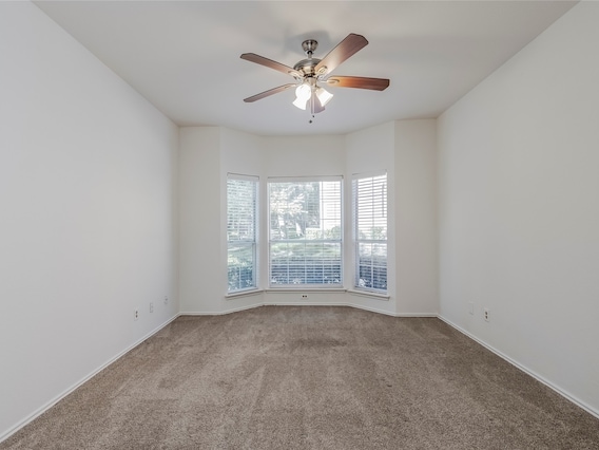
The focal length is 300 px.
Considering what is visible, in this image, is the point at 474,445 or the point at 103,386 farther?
the point at 103,386

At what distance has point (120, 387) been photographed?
2.35m

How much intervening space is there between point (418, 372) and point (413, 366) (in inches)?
4.6

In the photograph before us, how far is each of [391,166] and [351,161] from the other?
696mm

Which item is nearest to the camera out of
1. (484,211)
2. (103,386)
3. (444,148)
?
(103,386)

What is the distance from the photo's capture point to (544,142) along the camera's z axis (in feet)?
7.51

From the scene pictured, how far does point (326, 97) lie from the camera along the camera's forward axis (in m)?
2.59

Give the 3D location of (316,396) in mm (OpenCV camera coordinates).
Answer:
(126, 1241, 2177)

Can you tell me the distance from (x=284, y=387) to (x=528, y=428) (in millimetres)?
1585

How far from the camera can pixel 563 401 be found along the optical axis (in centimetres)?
206

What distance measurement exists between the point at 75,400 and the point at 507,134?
13.4ft

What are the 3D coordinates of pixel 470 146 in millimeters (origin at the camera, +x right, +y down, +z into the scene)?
(1896, -868, 3313)

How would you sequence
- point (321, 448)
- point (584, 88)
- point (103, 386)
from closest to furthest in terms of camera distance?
point (321, 448) < point (584, 88) < point (103, 386)

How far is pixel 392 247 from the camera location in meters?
4.22

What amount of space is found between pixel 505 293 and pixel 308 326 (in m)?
2.15

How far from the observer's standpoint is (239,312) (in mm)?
4432

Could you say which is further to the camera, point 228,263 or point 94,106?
point 228,263

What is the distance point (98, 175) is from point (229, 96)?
1557mm

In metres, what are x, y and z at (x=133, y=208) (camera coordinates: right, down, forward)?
(-1.76, -0.17, 3.20)

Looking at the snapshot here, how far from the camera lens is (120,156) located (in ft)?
9.78

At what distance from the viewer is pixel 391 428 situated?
1.82 m

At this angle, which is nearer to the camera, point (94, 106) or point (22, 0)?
point (22, 0)

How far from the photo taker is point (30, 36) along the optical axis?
6.50ft
